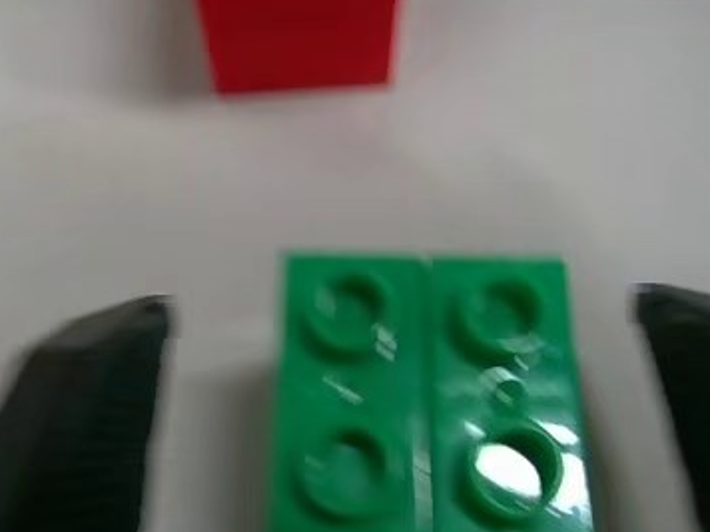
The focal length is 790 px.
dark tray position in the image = Not in this picture
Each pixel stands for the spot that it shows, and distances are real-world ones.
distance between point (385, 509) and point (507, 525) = 1.3 cm
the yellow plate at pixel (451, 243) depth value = Not in the image
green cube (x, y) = (425, 405)
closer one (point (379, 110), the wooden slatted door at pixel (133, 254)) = Not visible
